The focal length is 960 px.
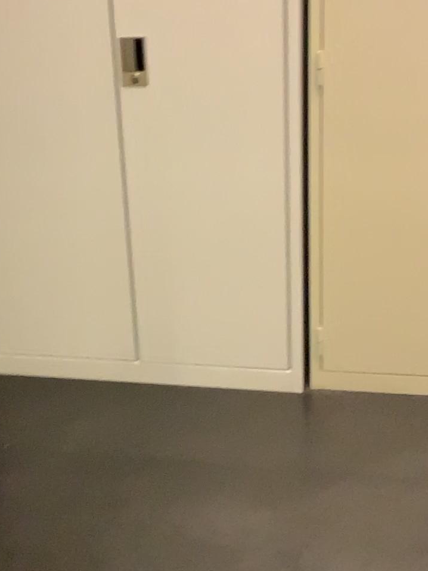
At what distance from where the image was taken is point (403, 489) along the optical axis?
240cm

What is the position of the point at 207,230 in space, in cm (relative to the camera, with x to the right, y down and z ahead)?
(-2, -16, 272)

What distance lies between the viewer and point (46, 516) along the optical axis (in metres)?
2.33

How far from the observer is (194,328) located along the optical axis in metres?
2.84

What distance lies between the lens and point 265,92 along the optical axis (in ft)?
8.32

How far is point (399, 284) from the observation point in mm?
2713

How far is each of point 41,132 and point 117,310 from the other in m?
0.58

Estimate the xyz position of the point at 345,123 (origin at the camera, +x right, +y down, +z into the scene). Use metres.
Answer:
(0.35, -0.43, 2.55)

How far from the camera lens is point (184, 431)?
2.69 m

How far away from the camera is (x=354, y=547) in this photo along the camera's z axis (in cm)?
221

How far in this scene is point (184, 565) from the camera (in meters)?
2.16

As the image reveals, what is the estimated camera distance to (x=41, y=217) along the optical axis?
279 centimetres

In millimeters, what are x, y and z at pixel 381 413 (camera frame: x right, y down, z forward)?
(467, 357, 2737)
